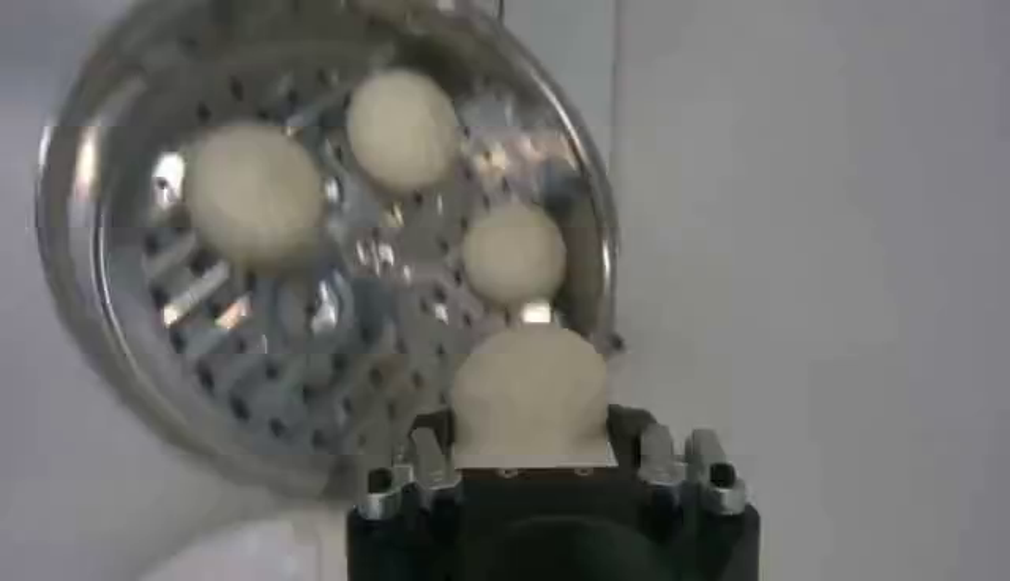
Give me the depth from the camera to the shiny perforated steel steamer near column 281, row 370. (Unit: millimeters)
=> roughly 296 mm
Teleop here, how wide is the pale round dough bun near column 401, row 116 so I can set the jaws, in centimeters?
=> roughly 7.2 cm
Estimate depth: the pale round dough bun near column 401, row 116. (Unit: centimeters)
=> roughly 30.8 cm
